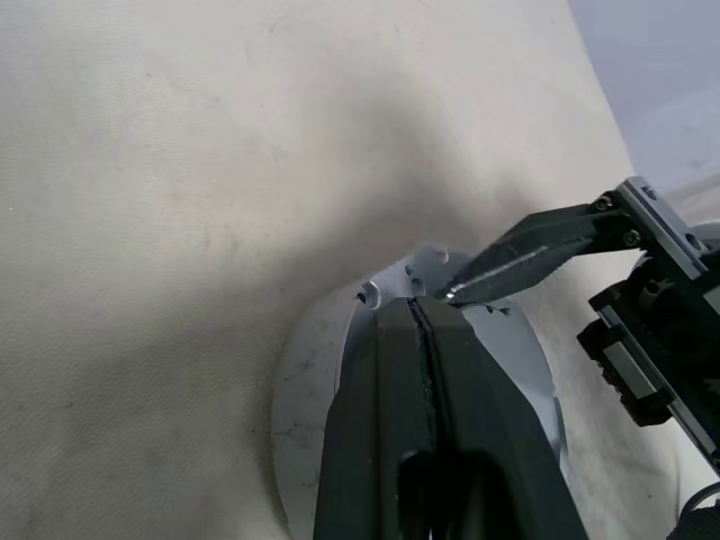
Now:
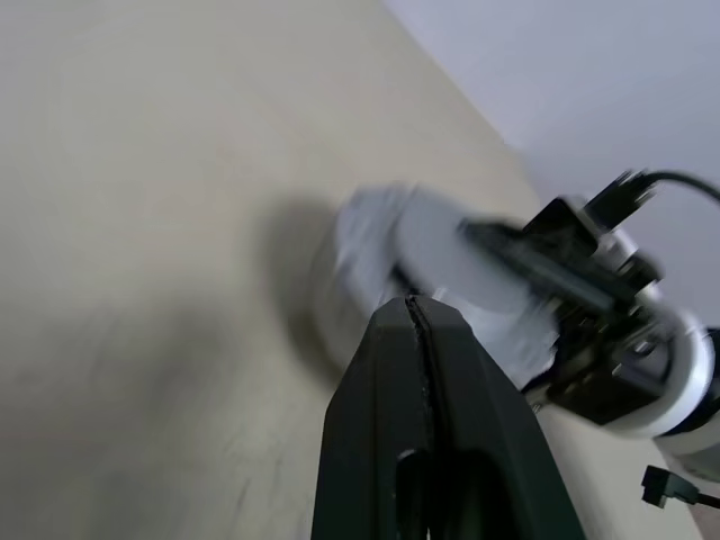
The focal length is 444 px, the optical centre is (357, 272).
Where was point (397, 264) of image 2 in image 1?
moved
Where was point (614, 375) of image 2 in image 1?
moved
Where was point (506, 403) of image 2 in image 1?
on the gripper
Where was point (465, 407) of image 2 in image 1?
on the gripper
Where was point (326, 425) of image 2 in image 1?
on the gripper
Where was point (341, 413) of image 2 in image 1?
on the gripper
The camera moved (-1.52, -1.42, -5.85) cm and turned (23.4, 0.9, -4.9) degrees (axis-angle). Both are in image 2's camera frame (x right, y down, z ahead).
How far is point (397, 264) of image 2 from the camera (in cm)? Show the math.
In image 1: it moved, so can't triangulate
Depth ~ 14.5 cm
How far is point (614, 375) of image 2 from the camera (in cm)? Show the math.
In image 1: it moved, so can't triangulate
Depth ~ 18.8 cm
